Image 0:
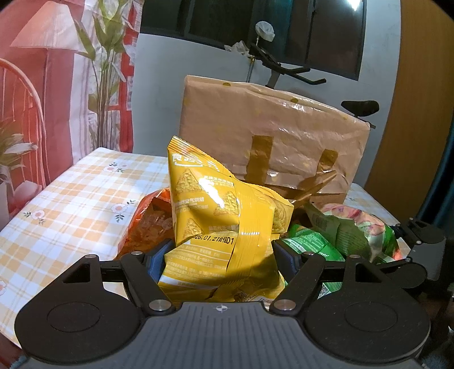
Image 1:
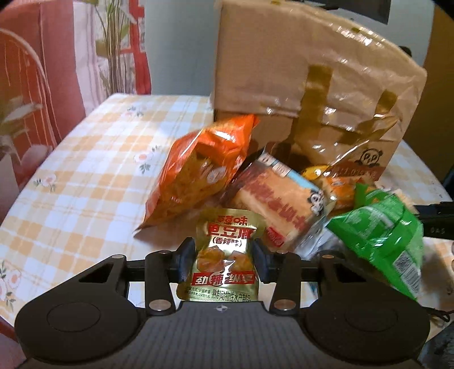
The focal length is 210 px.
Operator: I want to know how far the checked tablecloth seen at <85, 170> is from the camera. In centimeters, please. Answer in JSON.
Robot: {"value_cm": 26}
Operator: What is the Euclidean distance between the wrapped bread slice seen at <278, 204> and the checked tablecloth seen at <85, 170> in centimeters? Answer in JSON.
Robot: {"value_cm": 27}
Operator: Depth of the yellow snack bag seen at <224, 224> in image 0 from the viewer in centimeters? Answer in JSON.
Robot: {"value_cm": 11}
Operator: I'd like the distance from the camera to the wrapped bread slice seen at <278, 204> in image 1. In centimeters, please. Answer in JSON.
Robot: {"value_cm": 19}
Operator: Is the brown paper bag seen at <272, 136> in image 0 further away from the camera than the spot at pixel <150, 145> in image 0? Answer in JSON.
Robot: {"value": false}
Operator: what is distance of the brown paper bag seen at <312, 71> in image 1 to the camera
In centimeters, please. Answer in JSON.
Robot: {"value_cm": 18}
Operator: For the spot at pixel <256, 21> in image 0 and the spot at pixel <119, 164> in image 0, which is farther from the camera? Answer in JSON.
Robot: {"value": "spot at pixel <256, 21> in image 0"}
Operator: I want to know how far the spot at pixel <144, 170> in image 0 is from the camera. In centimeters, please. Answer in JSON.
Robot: {"value_cm": 47}
